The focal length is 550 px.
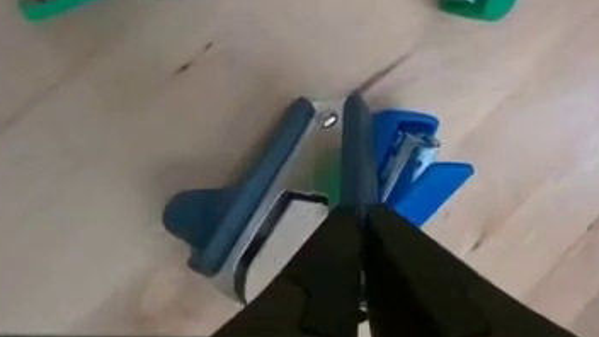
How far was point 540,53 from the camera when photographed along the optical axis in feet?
0.57

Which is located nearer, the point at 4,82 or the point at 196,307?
the point at 4,82

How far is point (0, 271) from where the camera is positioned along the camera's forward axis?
0.385ft

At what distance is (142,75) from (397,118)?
2.64 inches

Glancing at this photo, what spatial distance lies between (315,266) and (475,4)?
10.0cm

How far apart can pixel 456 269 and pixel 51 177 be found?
83mm

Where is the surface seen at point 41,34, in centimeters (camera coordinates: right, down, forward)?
(-4.9, -2.6, 10.4)

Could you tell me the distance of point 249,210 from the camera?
13.3 centimetres

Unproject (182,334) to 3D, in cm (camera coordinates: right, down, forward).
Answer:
(-3.0, 4.3, 14.7)

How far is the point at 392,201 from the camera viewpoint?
0.14m

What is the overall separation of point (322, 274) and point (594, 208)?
0.634ft

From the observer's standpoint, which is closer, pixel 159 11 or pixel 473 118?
pixel 159 11

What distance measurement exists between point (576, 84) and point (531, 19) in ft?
0.12

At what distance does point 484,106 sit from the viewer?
171mm

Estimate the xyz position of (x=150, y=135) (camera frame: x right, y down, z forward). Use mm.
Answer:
(-33, -7, 122)

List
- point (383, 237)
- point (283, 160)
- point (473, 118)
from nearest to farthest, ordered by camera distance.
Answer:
point (383, 237) → point (283, 160) → point (473, 118)

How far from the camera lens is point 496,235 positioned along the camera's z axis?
0.653 ft

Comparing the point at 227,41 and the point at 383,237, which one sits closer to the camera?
the point at 383,237

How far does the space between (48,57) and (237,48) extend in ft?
0.13

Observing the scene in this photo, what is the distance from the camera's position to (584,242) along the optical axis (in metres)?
0.23

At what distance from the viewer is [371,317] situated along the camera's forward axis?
93mm

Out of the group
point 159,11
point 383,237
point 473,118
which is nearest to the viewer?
point 383,237

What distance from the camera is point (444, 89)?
0.16 m
